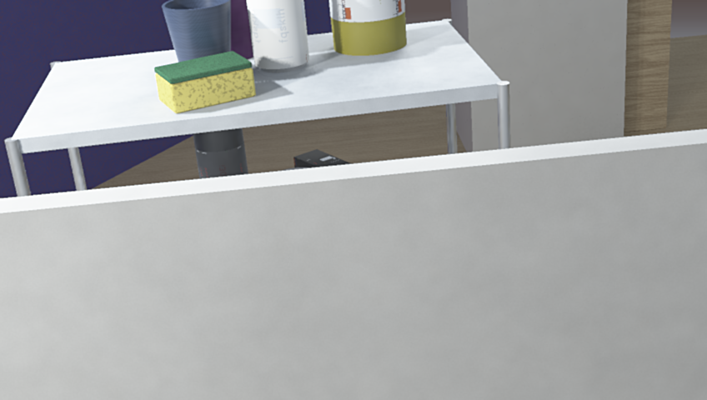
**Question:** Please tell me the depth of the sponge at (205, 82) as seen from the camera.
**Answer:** 103 centimetres

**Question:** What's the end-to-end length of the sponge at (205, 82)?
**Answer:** 10 centimetres

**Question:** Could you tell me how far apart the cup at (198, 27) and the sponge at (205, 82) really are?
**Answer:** 8 centimetres

